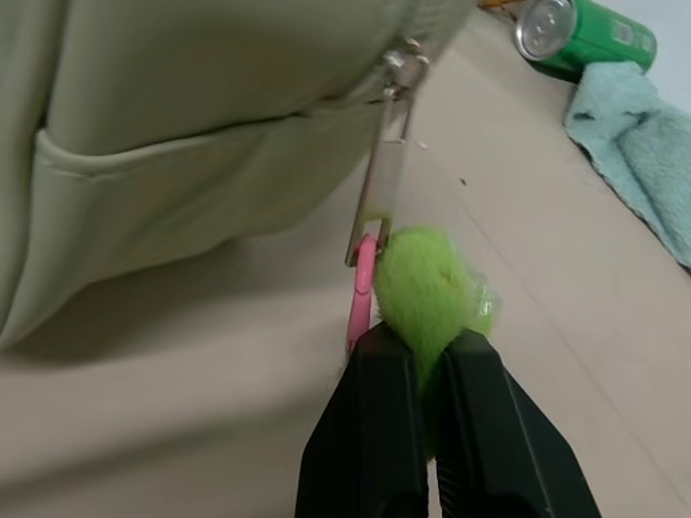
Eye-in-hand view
Query: Distance, the green plush keychain at [429, 282] to point [176, 55]? Round it.
Result: 5 centimetres
Query: Quick one: point [406, 369] nearer the lens than point [256, 153]? Reply YES or NO.
Result: YES
Query: Is point [509, 3] in front of point [176, 55], as seen from the camera? Reply YES or NO.
Result: NO
